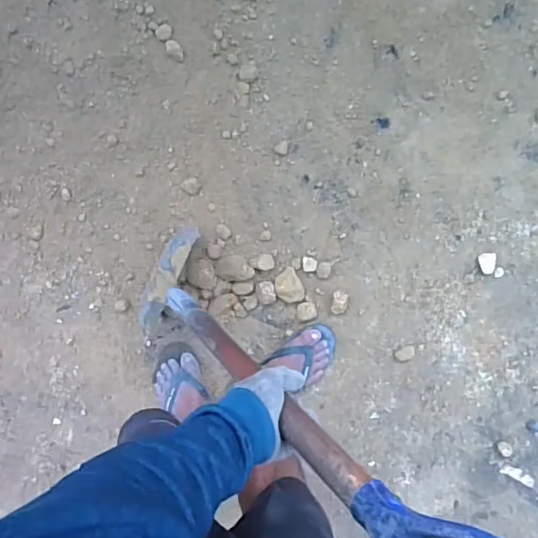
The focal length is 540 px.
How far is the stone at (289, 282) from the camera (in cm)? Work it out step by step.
Edge pixels: (289, 266), (289, 303)
Actual size ~ 8.0 cm
Size in the image = 303 - 266 = 37 px
Depth = focal length * actual size / size in the image = 540 * 8.0 / 37 = 116.8 cm
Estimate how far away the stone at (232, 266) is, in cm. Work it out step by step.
Edge pixels: (215, 271), (255, 271)
Actual size ~ 8.6 cm
Size in the image = 255 - 215 = 40 px
Depth = focal length * actual size / size in the image = 540 * 8.6 / 40 = 116.1 cm
